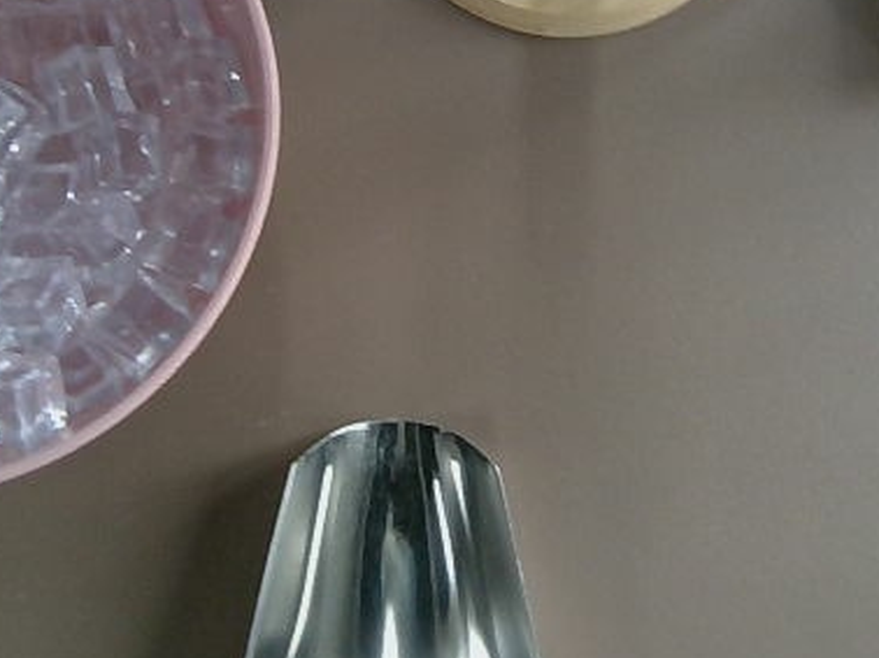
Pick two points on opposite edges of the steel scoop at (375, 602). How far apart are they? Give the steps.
Physical size ≈ 9.3 cm
Edge pixels: (259, 602), (526, 602)
Apparent size = 526 − 259 = 267 px
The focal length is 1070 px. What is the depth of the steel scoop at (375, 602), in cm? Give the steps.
Depth = focal length × physical size ÷ apparent size = 1070 × 9.3 ÷ 267 = 37.3 cm
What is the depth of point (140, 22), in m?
0.37
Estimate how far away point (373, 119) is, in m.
0.41
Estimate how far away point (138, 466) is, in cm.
38.5
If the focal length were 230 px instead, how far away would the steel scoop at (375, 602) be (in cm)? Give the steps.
Depth = focal length × physical size ÷ apparent size = 230 × 9.3 ÷ 267 = 8.0 cm
